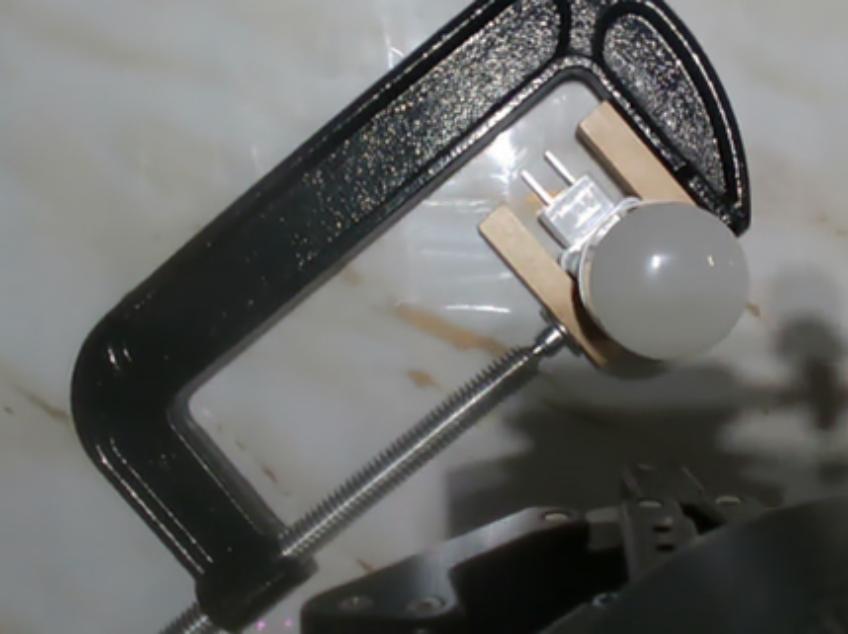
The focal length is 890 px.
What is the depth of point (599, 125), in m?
0.351
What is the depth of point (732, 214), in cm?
35.5
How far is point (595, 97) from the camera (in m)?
0.370
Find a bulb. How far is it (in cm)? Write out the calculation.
Position in the image: (663, 271)
Edge pixels: (605, 333), (728, 232)
Size in pixels = √((728 − 605)² + (333 − 232)²) = 159 px
Actual size ≈ 4.7 cm
Distance from the camera = focal length × actual size / size in pixels = 890 × 4.7 / 159 = 26.3 cm
